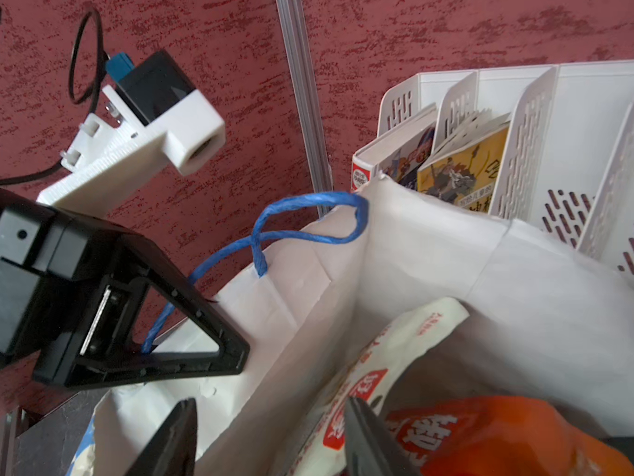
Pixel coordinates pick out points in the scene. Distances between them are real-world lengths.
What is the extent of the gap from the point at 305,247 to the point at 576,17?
1.224 feet

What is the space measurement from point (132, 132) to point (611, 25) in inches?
17.05

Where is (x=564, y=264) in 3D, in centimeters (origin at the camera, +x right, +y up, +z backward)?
(11.0, -1.1, -16.3)

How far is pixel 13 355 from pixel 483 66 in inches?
20.20

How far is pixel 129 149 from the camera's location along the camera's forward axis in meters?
0.128

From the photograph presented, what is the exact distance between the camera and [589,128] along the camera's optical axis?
0.388 meters

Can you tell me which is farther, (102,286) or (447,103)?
(447,103)

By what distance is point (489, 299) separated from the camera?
0.602 ft

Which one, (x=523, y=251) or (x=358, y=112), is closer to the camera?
(x=523, y=251)

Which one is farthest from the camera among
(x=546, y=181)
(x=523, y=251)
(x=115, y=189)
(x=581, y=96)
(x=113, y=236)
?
(x=546, y=181)

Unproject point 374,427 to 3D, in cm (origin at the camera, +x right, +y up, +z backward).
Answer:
(1.4, -4.4, -8.2)

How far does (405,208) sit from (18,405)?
698 mm

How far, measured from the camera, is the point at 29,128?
377 millimetres

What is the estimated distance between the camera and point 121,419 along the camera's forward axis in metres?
0.130

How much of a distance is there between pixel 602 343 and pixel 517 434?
5.5 cm

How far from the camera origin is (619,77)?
1.154 ft

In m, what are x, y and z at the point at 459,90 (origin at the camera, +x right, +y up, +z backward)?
(0.167, 0.167, -0.416)

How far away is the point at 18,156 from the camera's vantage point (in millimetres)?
377

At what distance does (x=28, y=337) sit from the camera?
0.314 feet

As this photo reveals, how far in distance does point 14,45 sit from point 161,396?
1.596 feet

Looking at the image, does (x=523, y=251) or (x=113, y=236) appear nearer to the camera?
(x=113, y=236)

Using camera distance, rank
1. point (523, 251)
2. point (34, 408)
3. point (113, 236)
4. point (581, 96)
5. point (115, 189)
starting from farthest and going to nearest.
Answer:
point (34, 408), point (581, 96), point (523, 251), point (115, 189), point (113, 236)

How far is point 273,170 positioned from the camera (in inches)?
26.65
